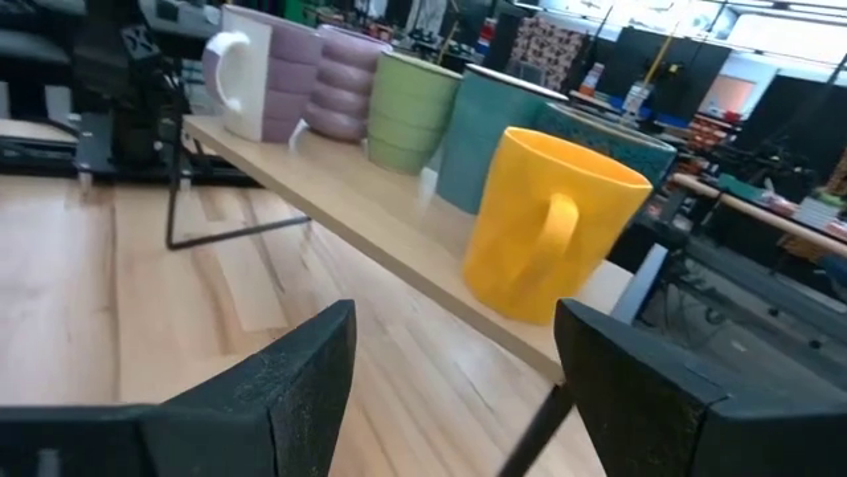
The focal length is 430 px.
If a portrait-mode effect kept the foreground crisp and blurred the background, which of the teal mug at pixel column 500, row 101 or the handle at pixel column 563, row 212 would end up sharper? -> the handle
In a horizontally flipped copy of this photo, is the handle to the right or left of the purple mug at pixel column 262, row 52? -> left
Turn the picture a full 360 degrees. Is the handle now to the right or left of the purple mug at pixel column 262, row 52? -> right
To measure how far the teal mug at pixel column 500, row 101 is from the gripper, holding the tape's zero end at the teal mug at pixel column 500, row 101, which way would the tape run as seen from the camera, left or right? -> left
In the camera image, which side of the teal mug at pixel column 500, row 101, right or left, is the one nearer the gripper? -> left
Sweeping a ruler's edge bottom-to-top across the picture, which object does it meet first, the handle or the teal mug at pixel column 500, row 101? -> the handle
